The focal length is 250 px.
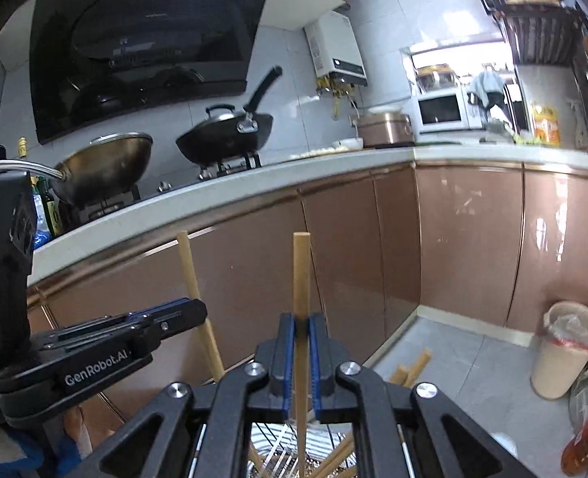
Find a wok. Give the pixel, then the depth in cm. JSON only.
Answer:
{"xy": [106, 162], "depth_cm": 43.5}

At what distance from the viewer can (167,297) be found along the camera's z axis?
395mm

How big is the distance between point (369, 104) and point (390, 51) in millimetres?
418

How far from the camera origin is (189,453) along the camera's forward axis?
0.159 ft

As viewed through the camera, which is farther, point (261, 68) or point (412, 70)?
point (412, 70)

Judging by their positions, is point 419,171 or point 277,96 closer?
point 419,171

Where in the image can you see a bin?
[567, 346]

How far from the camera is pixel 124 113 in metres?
0.706

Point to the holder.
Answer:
[265, 476]

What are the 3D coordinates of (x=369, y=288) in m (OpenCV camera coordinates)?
(0.242, 0.158, 0.769)

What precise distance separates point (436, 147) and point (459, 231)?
33.6cm

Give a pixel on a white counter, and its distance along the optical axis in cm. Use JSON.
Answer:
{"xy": [224, 199], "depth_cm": 43.9}

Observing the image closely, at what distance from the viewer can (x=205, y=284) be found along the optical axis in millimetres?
440

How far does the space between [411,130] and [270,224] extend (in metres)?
1.171

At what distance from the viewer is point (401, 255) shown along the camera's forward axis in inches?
34.85

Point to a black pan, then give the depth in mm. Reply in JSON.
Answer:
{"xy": [228, 136], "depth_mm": 635}

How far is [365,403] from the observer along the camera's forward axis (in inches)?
2.30

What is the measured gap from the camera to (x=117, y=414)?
317 millimetres

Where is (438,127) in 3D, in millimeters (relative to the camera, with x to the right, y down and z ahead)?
(824, -658, 1171)

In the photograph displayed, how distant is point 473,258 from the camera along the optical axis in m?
0.799

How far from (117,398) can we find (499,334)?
1.313 m

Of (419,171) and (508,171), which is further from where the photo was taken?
(419,171)
